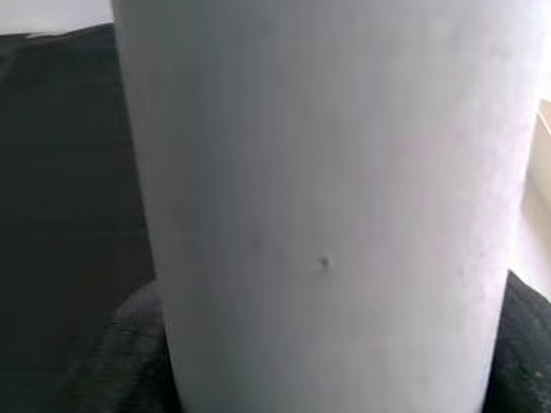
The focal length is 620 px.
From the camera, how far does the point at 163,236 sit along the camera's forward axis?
0.189 feet

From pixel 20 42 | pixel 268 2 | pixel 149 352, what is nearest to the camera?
pixel 268 2

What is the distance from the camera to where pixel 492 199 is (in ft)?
0.18

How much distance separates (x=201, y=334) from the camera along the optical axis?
0.191 ft

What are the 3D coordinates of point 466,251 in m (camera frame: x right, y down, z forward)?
(0.017, 0.004, 0.054)

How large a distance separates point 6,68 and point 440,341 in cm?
60.2

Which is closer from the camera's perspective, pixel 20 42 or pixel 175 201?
pixel 175 201

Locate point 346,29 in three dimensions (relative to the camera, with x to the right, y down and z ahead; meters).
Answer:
(0.005, -0.013, 0.047)

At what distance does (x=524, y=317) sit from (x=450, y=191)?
0.03 m

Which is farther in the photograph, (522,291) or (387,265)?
(522,291)

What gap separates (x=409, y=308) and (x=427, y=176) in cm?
1.2

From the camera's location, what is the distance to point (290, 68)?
48 mm

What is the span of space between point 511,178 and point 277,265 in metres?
0.02

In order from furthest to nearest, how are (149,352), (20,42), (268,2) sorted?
1. (20,42)
2. (149,352)
3. (268,2)

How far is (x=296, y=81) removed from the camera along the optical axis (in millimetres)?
49

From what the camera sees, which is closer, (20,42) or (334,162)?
(334,162)

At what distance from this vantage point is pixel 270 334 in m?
0.06

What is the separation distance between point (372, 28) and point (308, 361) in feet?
0.09

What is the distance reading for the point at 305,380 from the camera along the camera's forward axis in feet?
0.18

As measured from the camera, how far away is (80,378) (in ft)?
0.22

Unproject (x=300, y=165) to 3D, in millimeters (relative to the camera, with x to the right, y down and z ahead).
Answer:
(2, -3, 50)

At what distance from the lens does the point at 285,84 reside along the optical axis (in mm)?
49

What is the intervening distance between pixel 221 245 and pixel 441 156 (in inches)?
0.78
